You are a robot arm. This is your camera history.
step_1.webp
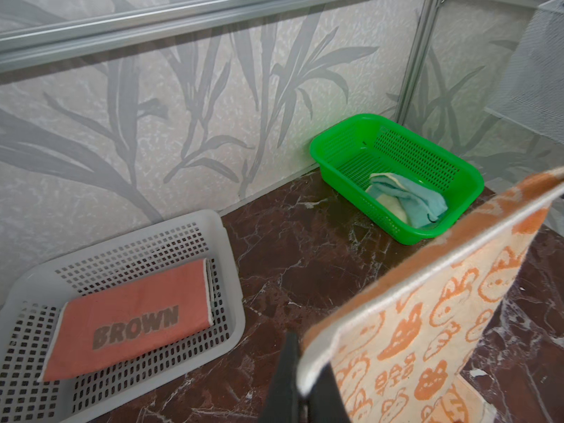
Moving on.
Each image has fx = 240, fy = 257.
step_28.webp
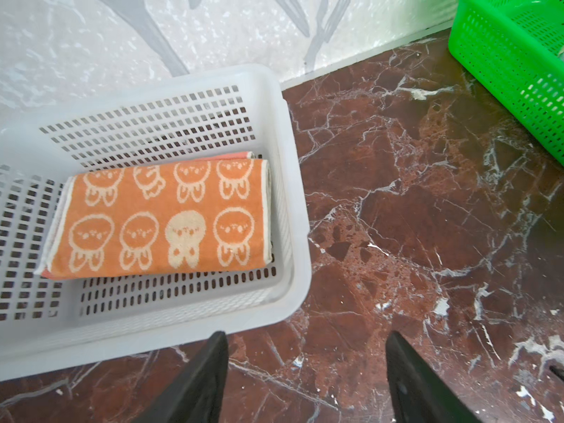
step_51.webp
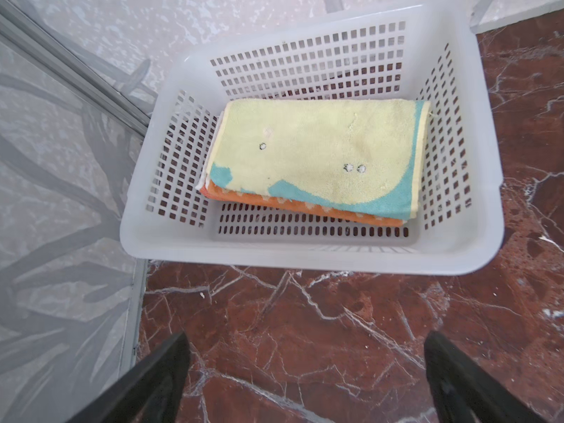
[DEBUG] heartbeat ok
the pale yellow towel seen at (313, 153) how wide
5.2 in.
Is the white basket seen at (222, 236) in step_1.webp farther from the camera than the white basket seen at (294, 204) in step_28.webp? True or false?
True.
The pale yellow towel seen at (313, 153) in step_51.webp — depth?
11.4 in.
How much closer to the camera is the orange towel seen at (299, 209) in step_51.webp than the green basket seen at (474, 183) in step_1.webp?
9.5 in.
